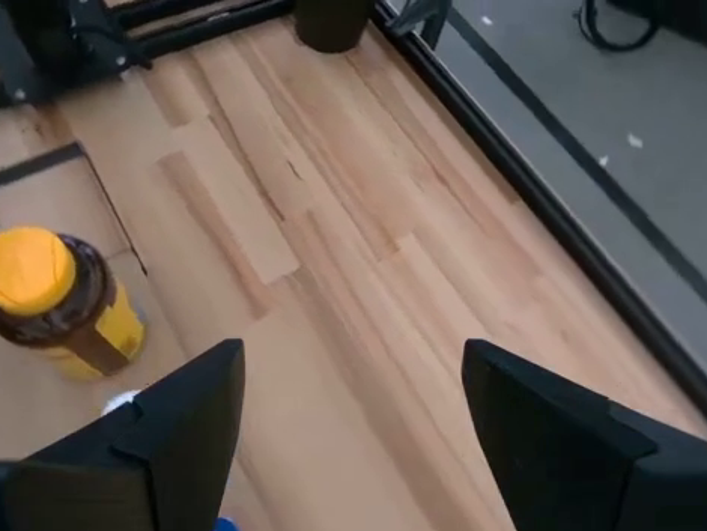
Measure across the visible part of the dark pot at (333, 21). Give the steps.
Physical size ≈ 8.2 cm
Opposite edges: (295, 27), (364, 27)
Apparent size = 364 - 295 = 69 px
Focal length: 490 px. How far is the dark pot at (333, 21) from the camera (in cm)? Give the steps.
Distance from the camera = focal length * physical size / apparent size = 490 * 8.2 / 69 = 58.2 cm
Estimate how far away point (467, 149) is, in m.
0.555
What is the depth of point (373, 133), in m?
0.552
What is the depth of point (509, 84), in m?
1.809
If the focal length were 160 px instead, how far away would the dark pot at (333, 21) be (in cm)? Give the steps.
Distance from the camera = focal length * physical size / apparent size = 160 * 8.2 / 69 = 19.0 cm
